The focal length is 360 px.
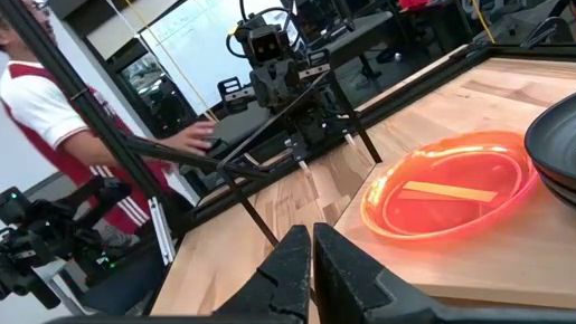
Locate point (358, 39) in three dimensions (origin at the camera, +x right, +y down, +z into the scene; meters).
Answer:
(0.203, -0.353, 1.068)

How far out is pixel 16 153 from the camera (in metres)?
2.314

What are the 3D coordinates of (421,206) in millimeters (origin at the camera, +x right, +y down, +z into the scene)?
(127, 42, 349)

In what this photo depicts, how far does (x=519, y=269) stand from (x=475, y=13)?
3.602 m

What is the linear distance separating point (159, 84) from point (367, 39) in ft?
10.359

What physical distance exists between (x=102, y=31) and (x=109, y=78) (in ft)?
1.535

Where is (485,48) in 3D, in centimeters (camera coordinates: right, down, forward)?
(39.4, -22.6, 74.1)

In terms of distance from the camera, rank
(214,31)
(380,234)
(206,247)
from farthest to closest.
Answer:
(214,31)
(206,247)
(380,234)

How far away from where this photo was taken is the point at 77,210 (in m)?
0.844

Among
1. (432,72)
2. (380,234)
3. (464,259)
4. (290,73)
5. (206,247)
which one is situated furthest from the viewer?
(432,72)

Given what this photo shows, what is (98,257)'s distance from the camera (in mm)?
865

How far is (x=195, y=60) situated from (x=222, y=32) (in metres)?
0.382

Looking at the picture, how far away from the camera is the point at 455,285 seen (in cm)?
24.8

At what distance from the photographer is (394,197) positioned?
0.386 metres

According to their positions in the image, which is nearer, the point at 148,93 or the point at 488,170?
the point at 488,170

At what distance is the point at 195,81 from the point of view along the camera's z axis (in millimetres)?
3678

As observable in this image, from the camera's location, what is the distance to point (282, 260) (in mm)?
78

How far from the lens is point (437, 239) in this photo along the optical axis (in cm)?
28.8

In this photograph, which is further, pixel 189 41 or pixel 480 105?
pixel 189 41

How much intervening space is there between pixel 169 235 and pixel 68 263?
11.25 inches

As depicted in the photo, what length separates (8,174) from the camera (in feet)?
7.328

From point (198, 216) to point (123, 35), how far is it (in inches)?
138.41
